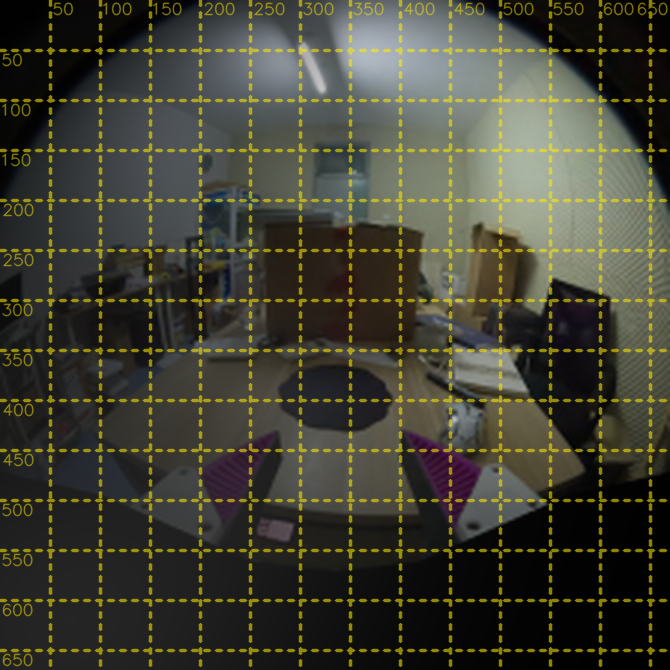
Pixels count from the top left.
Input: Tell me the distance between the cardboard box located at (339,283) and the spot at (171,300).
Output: 2.65m
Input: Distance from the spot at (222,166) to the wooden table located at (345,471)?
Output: 4.68m
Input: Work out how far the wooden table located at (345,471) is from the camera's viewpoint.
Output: 0.29m
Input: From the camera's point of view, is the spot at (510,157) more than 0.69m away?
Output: yes
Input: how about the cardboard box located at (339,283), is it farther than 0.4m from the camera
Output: yes
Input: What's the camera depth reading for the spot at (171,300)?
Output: 2.54m
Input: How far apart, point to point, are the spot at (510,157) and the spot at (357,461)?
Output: 3.01m
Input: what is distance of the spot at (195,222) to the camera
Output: 3.09m
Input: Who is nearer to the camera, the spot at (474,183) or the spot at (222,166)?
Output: the spot at (474,183)
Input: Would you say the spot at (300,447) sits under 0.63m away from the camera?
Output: yes
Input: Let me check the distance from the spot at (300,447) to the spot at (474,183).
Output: 4.03m
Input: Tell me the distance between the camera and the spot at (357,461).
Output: 0.30m
